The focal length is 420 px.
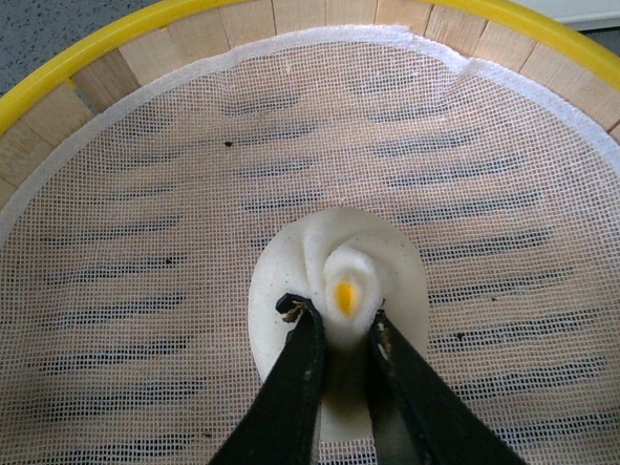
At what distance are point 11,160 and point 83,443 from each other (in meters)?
0.09

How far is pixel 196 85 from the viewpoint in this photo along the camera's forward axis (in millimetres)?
150

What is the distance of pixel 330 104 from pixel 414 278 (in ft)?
0.26

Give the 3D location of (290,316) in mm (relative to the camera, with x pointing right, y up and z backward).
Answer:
(-4, -19, -94)

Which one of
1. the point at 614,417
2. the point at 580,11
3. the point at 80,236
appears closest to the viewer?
the point at 614,417

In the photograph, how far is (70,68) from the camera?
12.3 centimetres

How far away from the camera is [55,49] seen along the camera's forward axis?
21.1 cm

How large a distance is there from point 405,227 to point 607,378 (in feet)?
0.23

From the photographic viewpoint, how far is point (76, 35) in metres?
0.21

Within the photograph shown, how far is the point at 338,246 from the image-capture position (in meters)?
0.09

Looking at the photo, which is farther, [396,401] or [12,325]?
[12,325]

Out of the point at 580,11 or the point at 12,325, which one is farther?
the point at 580,11

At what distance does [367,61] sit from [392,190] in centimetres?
4.8

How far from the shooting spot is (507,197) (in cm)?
14.1

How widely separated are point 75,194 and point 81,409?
0.07m

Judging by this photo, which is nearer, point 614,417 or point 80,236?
point 614,417

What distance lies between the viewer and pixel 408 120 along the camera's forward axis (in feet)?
0.50

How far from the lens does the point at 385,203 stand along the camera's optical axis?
0.14m

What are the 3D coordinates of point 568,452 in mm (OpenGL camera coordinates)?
(69, -59, -113)

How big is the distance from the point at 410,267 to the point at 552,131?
74 mm

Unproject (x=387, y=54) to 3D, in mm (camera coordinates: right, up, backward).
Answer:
(27, 63, -148)

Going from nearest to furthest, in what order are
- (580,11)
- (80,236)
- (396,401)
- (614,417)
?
(396,401) < (614,417) < (80,236) < (580,11)

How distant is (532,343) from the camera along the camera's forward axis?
12.4 centimetres
